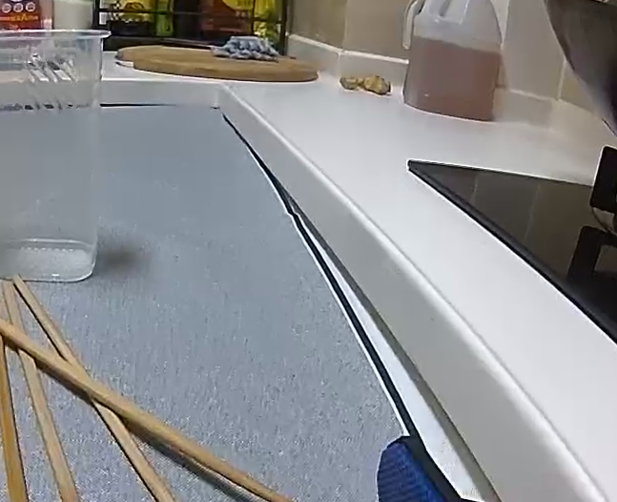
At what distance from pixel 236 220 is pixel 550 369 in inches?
11.37

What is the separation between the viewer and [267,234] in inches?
17.57

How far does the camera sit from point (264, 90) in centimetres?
79.5

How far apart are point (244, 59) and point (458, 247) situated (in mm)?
720

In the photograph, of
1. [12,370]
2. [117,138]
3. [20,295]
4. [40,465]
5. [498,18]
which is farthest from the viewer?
[498,18]

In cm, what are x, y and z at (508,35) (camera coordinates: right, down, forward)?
(34.5, -34.6, 88.0)

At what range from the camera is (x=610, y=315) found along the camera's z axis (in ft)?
0.97

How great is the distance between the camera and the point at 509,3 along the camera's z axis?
85.8 cm

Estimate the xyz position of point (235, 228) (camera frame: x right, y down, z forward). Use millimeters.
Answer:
(-57, -17, 451)

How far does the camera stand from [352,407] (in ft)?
0.92

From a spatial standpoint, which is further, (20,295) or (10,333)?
(20,295)

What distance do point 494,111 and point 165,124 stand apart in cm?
53.5

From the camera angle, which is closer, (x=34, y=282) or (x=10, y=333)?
(x=10, y=333)

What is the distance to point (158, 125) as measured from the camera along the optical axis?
0.70 m

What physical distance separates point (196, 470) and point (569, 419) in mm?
153

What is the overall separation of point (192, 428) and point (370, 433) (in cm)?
8.3

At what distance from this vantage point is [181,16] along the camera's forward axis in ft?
3.85

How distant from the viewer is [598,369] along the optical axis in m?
0.25

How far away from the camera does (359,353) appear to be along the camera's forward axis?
1.055ft

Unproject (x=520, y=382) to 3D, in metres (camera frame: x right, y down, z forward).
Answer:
(0.089, 0.051, 0.226)

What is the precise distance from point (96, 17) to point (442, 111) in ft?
2.50

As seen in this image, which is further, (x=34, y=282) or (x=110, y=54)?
(x=110, y=54)

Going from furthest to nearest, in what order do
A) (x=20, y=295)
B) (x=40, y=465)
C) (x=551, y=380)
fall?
(x=20, y=295), (x=551, y=380), (x=40, y=465)
